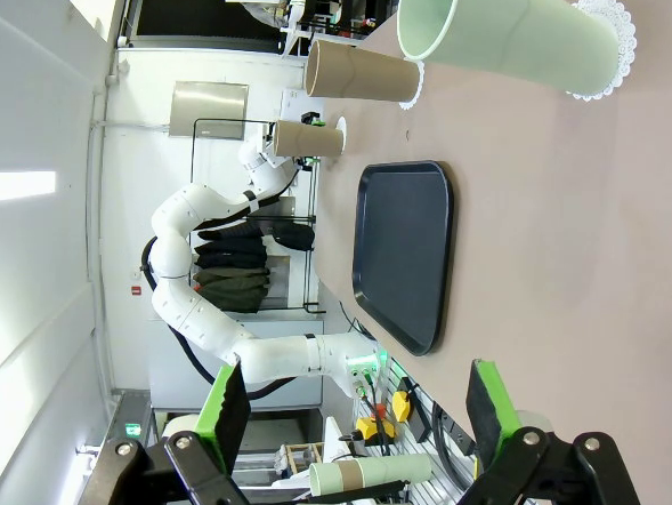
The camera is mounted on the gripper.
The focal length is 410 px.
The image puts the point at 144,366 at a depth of 433 centimeters.
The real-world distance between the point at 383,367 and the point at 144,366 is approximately 418 centimeters.
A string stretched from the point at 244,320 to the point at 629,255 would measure 427 centimeters.
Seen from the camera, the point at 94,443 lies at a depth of 353 centimeters.
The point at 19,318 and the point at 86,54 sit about 232 centimeters from each other.
